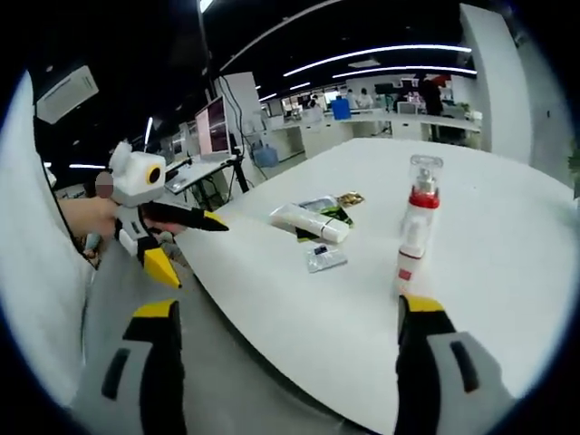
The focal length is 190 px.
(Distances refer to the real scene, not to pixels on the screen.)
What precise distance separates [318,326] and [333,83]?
6126 millimetres

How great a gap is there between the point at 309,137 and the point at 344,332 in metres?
3.06

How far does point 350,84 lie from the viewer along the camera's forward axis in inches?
173.38

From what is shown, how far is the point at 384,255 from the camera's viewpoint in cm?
27.7

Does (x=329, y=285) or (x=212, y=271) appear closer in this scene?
(x=329, y=285)

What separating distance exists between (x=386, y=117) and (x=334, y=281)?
277.2 cm

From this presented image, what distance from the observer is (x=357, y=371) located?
14.2 centimetres

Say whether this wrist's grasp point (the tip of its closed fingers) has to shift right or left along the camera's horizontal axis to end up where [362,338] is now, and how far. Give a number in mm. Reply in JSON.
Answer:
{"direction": "right", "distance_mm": 75}

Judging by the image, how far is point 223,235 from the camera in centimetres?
45.8

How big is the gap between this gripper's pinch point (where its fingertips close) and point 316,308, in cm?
12.7

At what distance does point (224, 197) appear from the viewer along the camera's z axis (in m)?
2.24

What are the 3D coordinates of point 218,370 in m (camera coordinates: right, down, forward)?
(-0.087, 0.193, 0.169)

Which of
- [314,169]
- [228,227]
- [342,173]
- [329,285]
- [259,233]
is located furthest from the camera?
[314,169]

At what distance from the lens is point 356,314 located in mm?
207

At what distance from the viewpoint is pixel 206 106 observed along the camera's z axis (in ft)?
2.17

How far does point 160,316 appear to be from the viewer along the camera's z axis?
72 millimetres

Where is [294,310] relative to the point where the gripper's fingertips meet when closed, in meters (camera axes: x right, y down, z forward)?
(-0.002, 0.073, 0.110)

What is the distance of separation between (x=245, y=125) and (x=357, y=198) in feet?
14.07

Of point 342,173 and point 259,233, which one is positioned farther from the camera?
point 342,173

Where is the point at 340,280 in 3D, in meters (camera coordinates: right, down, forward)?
(0.076, 0.094, 0.262)

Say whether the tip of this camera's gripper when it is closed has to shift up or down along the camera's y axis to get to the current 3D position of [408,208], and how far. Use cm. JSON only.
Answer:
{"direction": "up", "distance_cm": 6.4}

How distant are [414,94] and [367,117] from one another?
7.643 ft

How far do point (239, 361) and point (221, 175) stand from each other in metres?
2.13

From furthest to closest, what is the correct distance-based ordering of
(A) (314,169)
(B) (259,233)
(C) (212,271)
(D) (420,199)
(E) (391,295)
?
(A) (314,169) > (B) (259,233) > (C) (212,271) > (E) (391,295) > (D) (420,199)

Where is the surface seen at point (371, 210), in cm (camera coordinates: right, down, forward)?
(18.2, -1.3, 39.2)

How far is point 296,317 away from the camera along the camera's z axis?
0.23m

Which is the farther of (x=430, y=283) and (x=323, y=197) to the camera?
(x=323, y=197)
